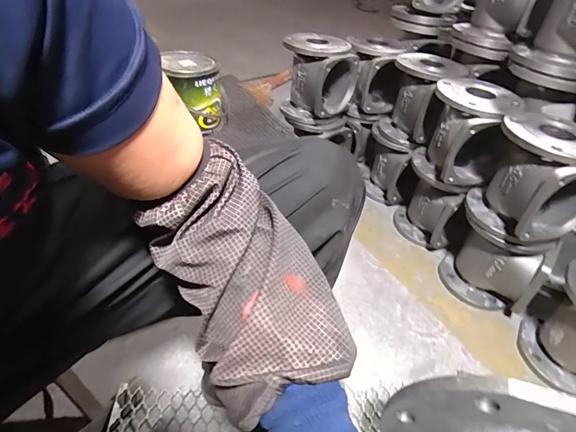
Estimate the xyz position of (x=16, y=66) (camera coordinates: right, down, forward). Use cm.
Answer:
(-11.6, -6.4, 16.2)

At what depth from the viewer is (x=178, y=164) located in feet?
0.846

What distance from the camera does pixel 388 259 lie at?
0.921 meters

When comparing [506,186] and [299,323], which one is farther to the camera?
[506,186]

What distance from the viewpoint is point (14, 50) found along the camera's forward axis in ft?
0.518

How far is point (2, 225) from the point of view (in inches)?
8.41

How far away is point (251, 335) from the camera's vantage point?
260 millimetres

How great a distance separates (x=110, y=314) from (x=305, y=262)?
230 millimetres

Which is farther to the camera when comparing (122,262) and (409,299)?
(409,299)

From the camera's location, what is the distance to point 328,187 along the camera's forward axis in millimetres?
379

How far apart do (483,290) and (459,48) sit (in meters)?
0.605

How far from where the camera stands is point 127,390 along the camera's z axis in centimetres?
60.8

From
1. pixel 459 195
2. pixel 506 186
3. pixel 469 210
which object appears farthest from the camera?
pixel 459 195

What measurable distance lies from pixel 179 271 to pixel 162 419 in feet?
1.422

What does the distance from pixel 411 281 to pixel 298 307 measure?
0.661 meters

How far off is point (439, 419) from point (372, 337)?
0.329 meters

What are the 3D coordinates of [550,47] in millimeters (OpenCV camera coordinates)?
(576, -369, 765)

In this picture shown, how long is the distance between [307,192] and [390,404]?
28.8 centimetres

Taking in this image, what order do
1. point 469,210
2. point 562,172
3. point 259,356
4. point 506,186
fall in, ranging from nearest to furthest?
point 259,356, point 562,172, point 506,186, point 469,210

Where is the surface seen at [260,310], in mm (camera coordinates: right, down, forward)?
(-19, 67, 262)

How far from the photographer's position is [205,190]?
27.8 cm

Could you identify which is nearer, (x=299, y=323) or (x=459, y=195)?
(x=299, y=323)

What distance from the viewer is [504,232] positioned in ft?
2.274
